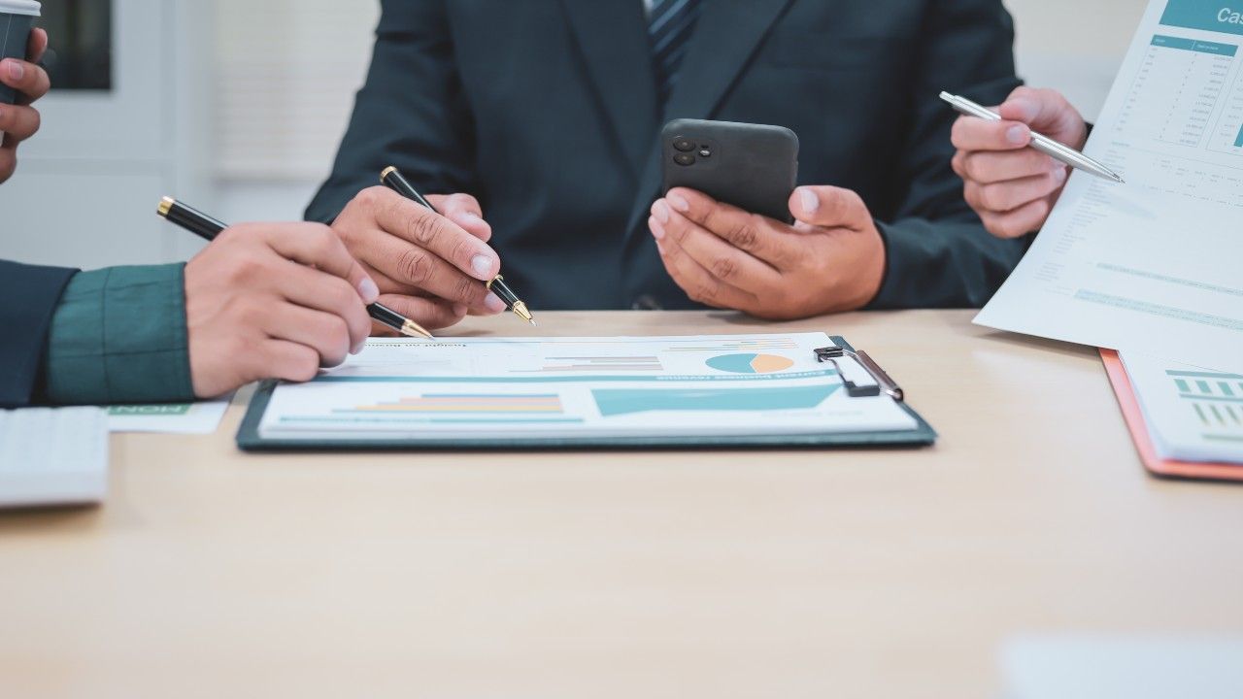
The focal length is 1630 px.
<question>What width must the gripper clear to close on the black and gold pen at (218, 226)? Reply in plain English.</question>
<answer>The width across the black and gold pen at (218, 226) works out to 0.9cm.</answer>
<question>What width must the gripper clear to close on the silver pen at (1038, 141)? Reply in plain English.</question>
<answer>The width across the silver pen at (1038, 141) works out to 0.9cm.</answer>
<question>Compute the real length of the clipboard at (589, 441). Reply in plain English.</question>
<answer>The physical length of the clipboard at (589, 441) comes to roughly 29.6cm.</answer>
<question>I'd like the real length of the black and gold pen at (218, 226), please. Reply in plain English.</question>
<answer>From one end to the other, the black and gold pen at (218, 226) is roughly 14.8cm.</answer>
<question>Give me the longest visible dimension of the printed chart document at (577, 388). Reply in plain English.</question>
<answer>In the real world, the longest dimension of the printed chart document at (577, 388) is about 28.2cm.</answer>
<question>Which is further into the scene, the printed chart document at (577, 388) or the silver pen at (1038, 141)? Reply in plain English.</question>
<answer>Given the printed chart document at (577, 388) and the silver pen at (1038, 141), the farther one from the lens is the silver pen.</answer>
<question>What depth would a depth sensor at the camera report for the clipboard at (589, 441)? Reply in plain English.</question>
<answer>The distance between the camera and the clipboard at (589, 441) comes out to 69.0cm.</answer>
